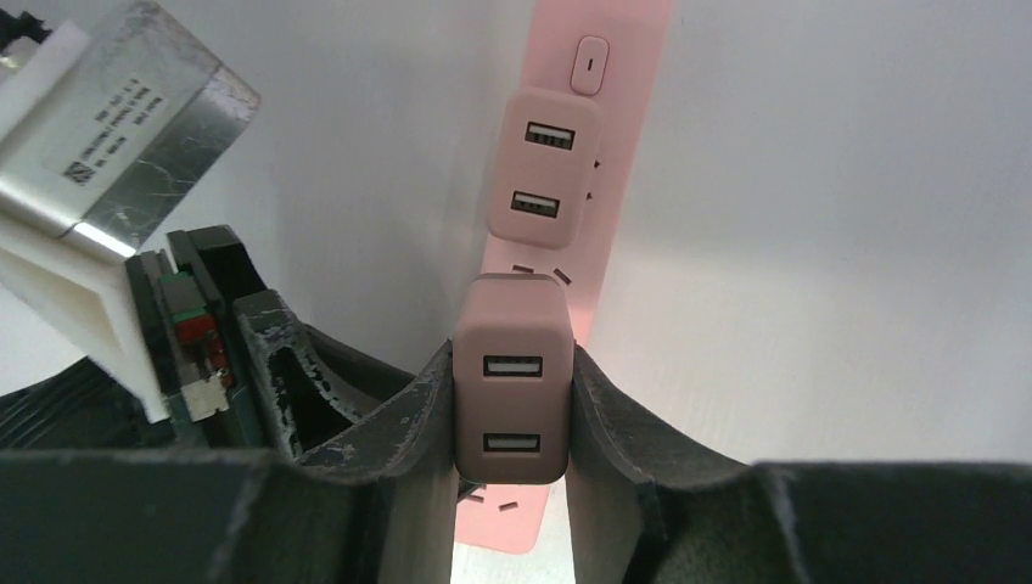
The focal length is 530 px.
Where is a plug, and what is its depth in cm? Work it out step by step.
Pixel: (514, 331)
Endpoints: (454, 378), (571, 378)
Size in pixels = 571 - 454 = 117 px
Real size ~ 2.5 cm
Depth = focal length * real size / size in pixels = 530 * 2.5 / 117 = 11.3 cm
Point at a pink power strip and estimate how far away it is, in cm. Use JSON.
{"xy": [499, 517], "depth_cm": 21.7}
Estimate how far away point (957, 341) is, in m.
0.220
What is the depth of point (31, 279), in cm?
10.2
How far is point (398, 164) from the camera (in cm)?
21.3
